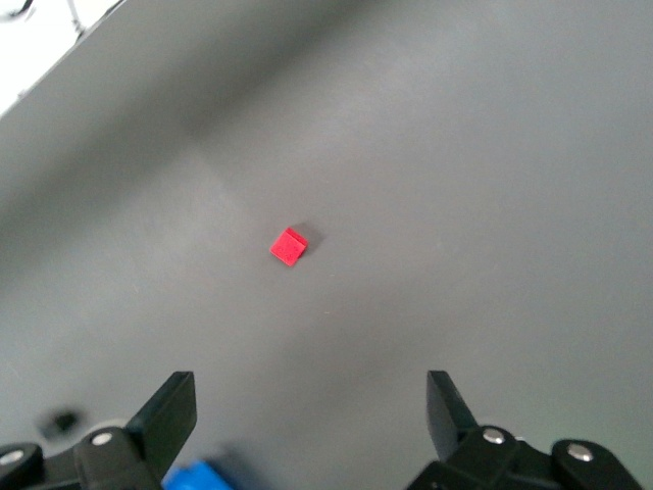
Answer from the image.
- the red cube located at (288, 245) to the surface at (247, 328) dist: 0.148 m.
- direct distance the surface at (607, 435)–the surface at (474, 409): 0.204 m.
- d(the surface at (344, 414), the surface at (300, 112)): 0.456 m.
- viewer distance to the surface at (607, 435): 0.595 m.
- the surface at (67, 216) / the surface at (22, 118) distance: 0.148 m.
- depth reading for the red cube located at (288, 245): 0.556 m.
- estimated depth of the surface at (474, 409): 0.600 m.
